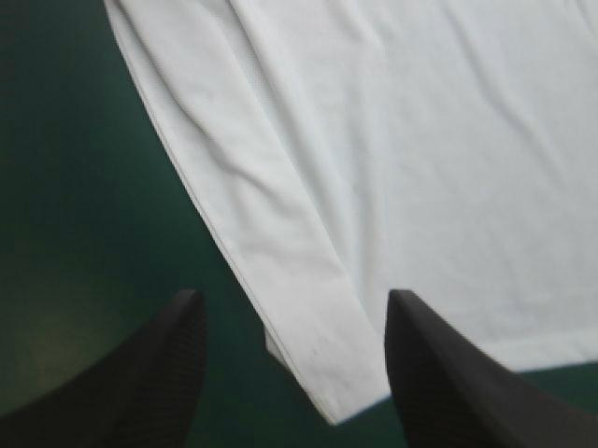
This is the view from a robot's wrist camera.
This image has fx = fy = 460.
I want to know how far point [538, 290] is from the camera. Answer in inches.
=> 12.4 inches
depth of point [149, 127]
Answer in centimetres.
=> 28.9 centimetres
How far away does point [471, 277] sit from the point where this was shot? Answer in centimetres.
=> 31.1 centimetres
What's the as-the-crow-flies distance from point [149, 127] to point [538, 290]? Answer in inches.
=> 11.0 inches
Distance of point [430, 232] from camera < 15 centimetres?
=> no
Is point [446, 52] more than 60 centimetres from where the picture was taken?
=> no
